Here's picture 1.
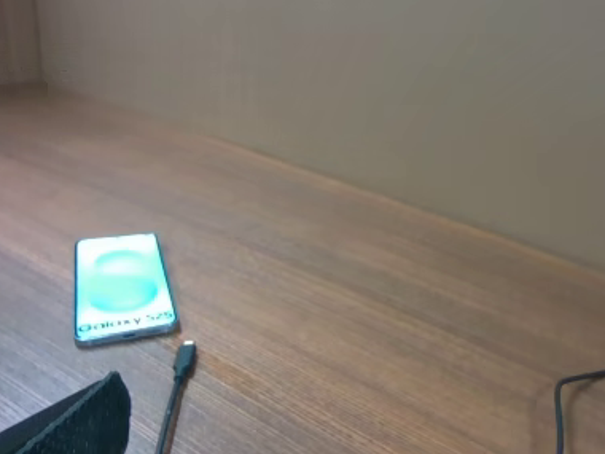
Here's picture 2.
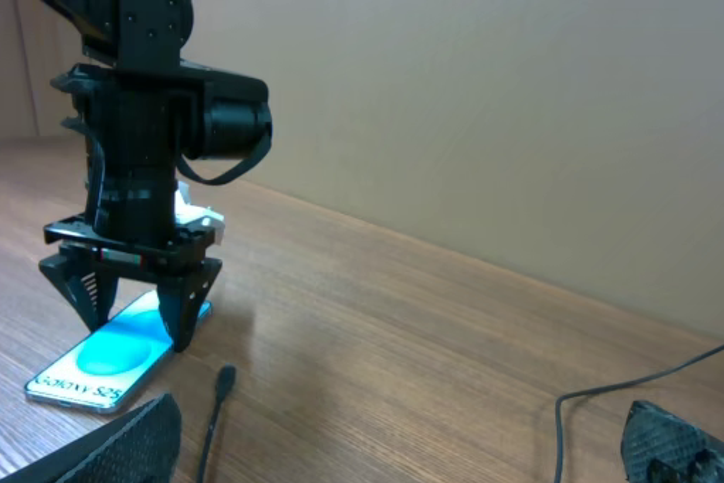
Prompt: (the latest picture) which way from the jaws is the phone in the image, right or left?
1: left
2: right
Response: 1: left

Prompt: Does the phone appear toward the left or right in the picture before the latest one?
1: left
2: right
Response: 1: left

